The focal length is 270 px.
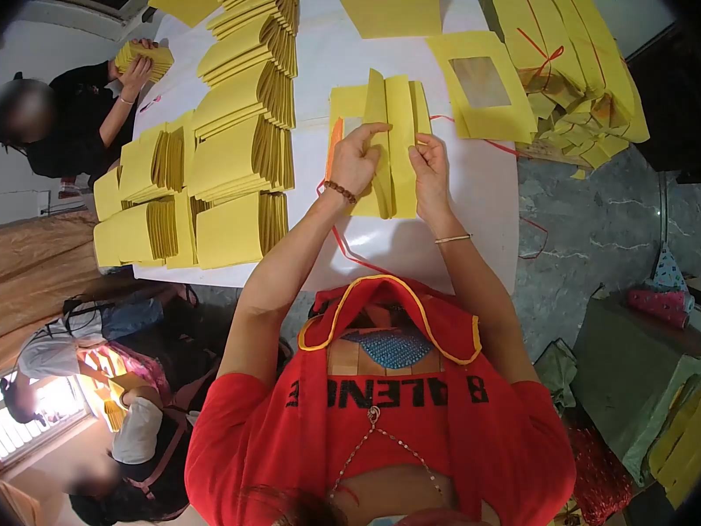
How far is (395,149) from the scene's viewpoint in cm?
38.2

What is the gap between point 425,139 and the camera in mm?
357

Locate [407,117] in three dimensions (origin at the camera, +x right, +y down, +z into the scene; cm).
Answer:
(8.4, -21.4, 35.0)

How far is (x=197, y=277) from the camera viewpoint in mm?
560

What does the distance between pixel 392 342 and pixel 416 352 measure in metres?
0.026

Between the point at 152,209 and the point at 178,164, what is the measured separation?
0.105 meters

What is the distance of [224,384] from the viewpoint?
230 mm

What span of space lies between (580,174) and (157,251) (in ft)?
5.885

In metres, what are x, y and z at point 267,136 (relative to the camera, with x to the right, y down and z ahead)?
(-0.139, -0.213, 0.405)

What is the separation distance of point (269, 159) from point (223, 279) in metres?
0.298

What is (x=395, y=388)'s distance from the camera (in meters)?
0.205

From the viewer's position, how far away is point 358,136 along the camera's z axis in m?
0.331

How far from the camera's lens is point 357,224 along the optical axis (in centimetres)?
45.8

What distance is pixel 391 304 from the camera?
34.0 centimetres

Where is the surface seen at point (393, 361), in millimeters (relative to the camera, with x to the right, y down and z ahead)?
(39, 88, 229)

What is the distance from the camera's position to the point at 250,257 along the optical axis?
1.405 ft

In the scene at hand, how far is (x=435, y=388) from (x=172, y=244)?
1.751 ft

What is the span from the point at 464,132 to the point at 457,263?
22.3cm
